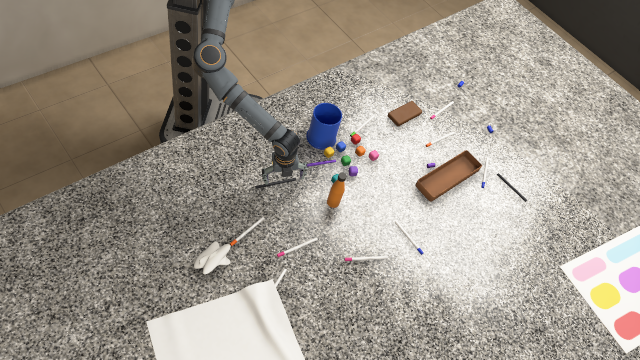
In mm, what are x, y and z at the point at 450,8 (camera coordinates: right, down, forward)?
(878, -1154, 3776)

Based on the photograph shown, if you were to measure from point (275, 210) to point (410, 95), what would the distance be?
2.520ft

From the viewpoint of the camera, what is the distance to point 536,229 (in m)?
1.945

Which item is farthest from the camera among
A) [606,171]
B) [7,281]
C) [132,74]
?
[132,74]

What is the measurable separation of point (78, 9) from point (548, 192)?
2.305 meters

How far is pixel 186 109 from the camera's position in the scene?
2411 millimetres

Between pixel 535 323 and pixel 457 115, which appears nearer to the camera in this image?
pixel 535 323

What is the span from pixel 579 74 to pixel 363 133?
42.99 inches

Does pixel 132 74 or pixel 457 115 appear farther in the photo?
pixel 132 74

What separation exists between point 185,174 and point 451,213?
0.904 meters

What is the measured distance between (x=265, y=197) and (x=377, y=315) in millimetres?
518

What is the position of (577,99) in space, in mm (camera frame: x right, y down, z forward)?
(1082, -338, 2359)

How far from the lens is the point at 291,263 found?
5.632ft

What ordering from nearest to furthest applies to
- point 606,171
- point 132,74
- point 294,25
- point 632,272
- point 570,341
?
point 570,341 → point 632,272 → point 606,171 → point 132,74 → point 294,25

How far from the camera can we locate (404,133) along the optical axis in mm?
2089

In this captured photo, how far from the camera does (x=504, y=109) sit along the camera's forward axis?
2251 mm

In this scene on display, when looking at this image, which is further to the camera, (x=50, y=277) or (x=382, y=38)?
(x=382, y=38)

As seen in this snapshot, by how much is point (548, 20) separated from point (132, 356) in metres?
3.544

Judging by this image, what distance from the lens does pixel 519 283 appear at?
1.813 metres

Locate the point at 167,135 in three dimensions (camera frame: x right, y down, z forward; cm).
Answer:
(-68.0, -19.9, 250.4)

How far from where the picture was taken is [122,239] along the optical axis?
1.667m

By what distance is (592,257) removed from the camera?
1915 millimetres

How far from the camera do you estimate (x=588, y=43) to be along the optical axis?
3765 mm
